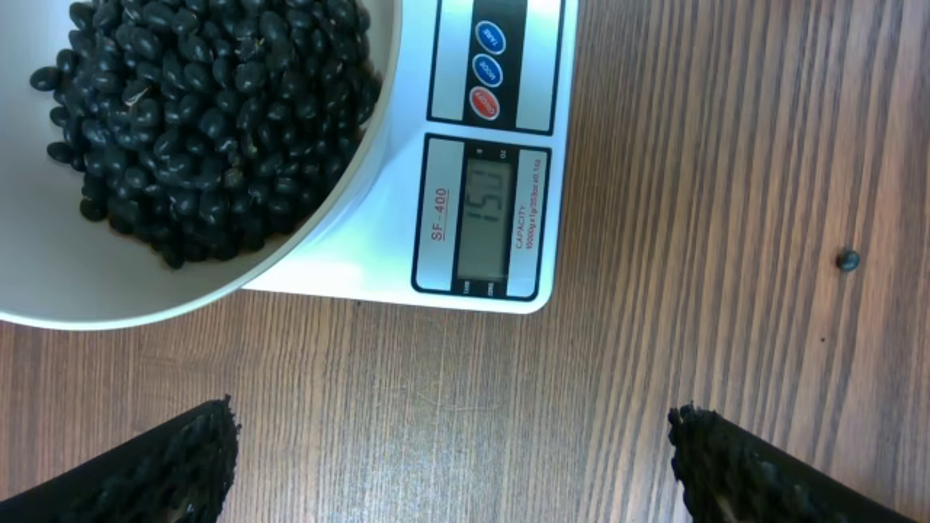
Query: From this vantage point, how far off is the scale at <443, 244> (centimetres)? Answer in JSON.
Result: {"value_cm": 20.2}
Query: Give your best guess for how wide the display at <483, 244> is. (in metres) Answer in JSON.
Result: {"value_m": 0.020}
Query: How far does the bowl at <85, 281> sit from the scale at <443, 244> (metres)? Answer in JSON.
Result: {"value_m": 0.125}
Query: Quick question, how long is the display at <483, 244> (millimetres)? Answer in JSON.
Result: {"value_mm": 51}
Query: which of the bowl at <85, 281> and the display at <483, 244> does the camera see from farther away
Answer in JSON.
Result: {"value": "display"}
